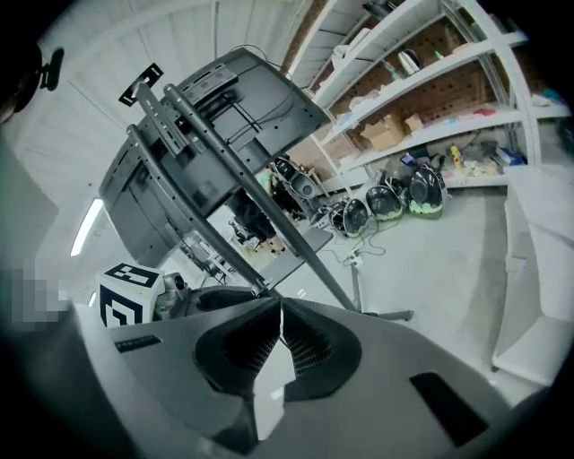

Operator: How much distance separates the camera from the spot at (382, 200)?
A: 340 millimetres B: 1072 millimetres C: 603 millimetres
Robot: B
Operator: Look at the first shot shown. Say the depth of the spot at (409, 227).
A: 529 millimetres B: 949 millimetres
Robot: B
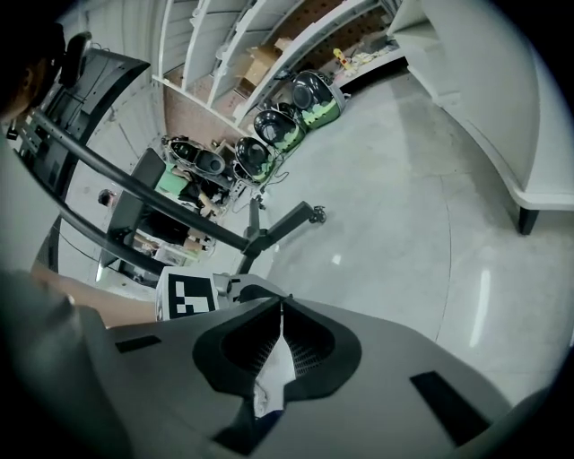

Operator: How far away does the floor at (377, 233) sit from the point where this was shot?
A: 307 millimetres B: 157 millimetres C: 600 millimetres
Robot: A
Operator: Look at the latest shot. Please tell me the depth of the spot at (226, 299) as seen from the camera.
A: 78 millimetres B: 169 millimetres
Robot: B
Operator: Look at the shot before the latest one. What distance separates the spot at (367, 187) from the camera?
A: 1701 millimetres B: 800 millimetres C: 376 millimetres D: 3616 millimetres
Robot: A
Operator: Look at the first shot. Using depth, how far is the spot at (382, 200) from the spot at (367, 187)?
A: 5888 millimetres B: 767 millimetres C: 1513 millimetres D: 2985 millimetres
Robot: B
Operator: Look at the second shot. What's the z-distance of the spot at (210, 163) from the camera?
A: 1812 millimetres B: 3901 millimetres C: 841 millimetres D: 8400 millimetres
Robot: A
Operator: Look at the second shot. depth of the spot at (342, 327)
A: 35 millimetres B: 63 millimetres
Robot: B
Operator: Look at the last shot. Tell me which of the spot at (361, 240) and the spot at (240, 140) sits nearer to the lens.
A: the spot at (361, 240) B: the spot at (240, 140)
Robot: A
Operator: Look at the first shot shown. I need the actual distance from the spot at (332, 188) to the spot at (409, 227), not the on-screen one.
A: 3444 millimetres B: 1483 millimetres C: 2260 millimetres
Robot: C
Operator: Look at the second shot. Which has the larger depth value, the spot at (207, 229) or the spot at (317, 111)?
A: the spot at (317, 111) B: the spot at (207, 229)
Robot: A
